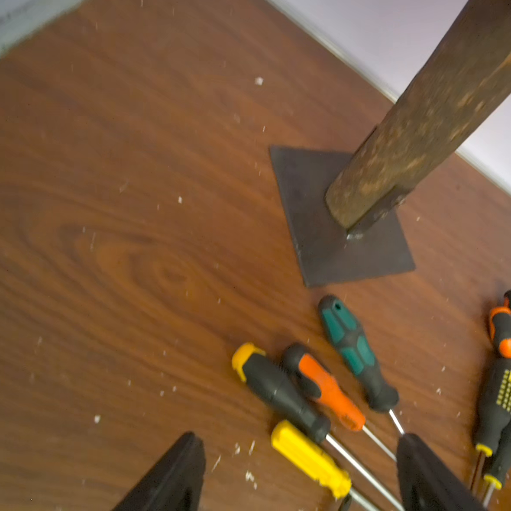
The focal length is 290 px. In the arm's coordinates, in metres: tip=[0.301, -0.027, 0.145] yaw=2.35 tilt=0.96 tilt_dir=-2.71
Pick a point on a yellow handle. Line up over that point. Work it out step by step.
Yellow handle: at (307, 459)
Spot straight below the gripper: (214, 422)
Error right in the image ≈ 0.064 m
Error up in the image ≈ -0.023 m
Image right, in the arm's axes = (cos(yaw), sin(yaw)) = (cos(2.35), sin(2.35)) = (-0.703, 0.711)
Image up, in the arm's axes = (-sin(yaw), cos(yaw)) = (-0.711, -0.703)
Move = error right * image right + error up * image up = 0.064 * (-0.703, 0.711) + (-0.023) * (-0.711, -0.703) = (-0.029, 0.062) m
Goal = tip + move = (0.301, -0.027) + (-0.029, 0.062) = (0.272, 0.035) m
Length of the move = sqrt((-0.029)^2 + 0.062^2) = 0.068 m
Already lined up (within 0.02 m)? 0.068 >= 0.02, so no
